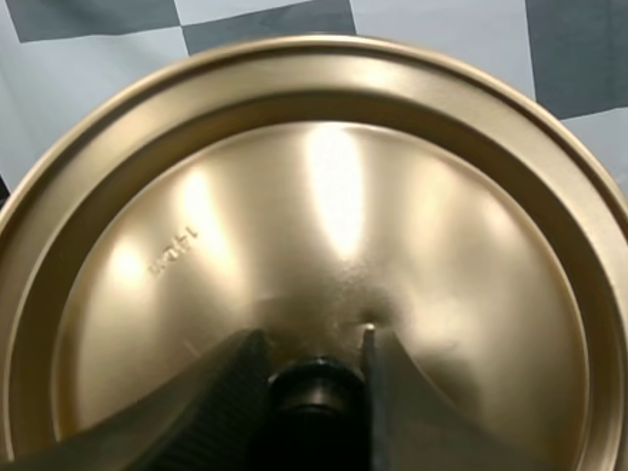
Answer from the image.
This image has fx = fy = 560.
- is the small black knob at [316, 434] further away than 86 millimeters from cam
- yes
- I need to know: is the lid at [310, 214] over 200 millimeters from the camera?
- no
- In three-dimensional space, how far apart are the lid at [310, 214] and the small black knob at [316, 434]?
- around 64 millimeters
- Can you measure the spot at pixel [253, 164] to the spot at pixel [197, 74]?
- around 30 millimeters
